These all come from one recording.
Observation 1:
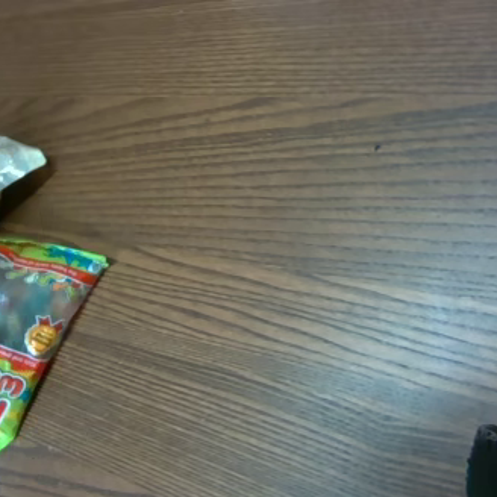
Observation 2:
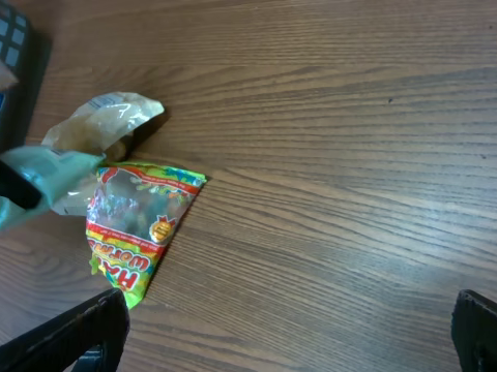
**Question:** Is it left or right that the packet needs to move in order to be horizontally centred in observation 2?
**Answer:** right

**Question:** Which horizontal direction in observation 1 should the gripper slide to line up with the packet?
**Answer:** left

